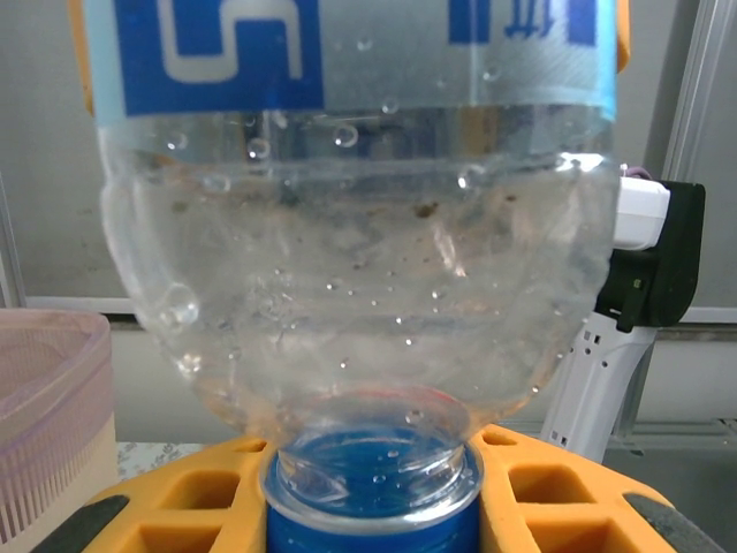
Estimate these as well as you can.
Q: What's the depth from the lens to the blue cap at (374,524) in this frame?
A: Roughly 6.0 cm.
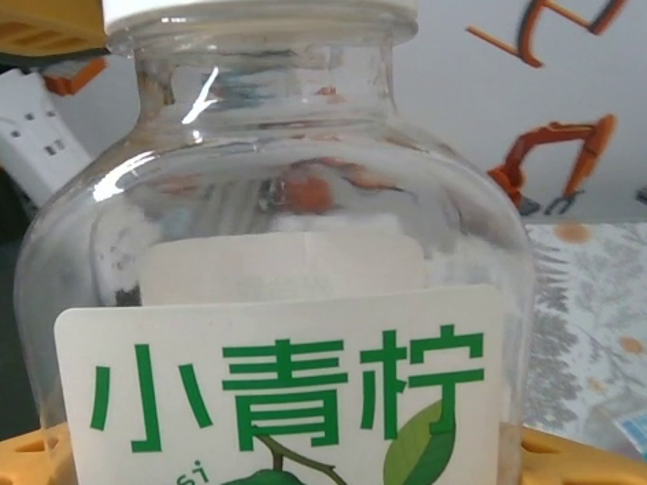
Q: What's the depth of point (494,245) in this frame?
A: Roughly 6.8 cm.
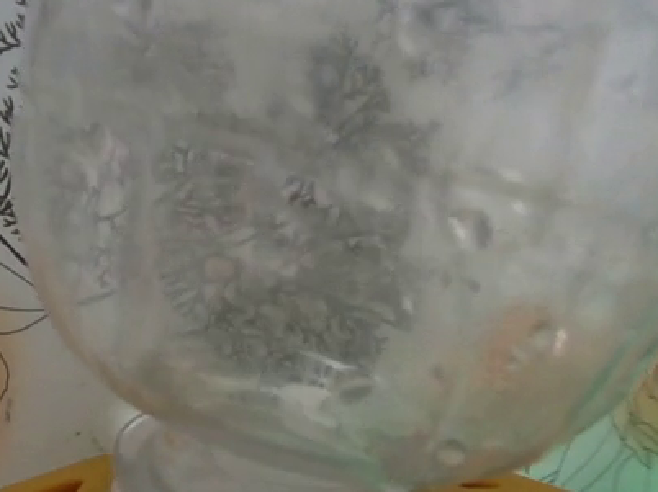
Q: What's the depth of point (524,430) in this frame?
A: Roughly 11.3 cm.
